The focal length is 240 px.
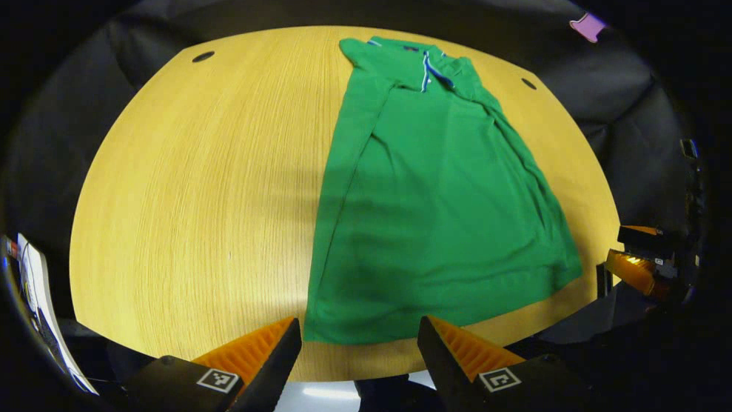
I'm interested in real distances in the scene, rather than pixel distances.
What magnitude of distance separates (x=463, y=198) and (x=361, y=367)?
0.218 meters

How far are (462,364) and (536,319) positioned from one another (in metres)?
0.236

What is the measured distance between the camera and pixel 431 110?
0.968ft

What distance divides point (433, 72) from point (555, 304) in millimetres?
455

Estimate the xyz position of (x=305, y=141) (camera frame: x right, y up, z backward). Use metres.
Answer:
(-0.065, 0.081, -0.242)

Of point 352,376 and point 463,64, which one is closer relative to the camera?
point 352,376

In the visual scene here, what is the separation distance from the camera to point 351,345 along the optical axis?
0.560 feet

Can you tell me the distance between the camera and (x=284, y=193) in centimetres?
21.5

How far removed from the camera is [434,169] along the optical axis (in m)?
0.247

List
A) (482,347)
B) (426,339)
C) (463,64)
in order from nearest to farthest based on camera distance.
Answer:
(482,347) < (426,339) < (463,64)

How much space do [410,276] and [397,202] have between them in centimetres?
8.0

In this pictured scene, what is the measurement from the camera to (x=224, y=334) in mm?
152

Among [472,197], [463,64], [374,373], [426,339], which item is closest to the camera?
[426,339]

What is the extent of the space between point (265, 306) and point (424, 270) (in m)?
0.144

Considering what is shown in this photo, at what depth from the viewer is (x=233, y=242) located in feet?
0.615

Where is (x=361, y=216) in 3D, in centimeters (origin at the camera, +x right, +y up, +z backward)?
(-0.4, -1.1, -21.4)

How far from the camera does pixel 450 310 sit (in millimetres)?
190

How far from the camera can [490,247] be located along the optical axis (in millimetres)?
221

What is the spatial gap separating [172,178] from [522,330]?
1.491 feet

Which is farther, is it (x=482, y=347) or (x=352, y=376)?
(x=352, y=376)

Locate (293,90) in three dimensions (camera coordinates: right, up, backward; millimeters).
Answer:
(-95, 178, -273)

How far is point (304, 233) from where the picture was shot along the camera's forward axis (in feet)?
0.669

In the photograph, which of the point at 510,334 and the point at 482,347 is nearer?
the point at 482,347
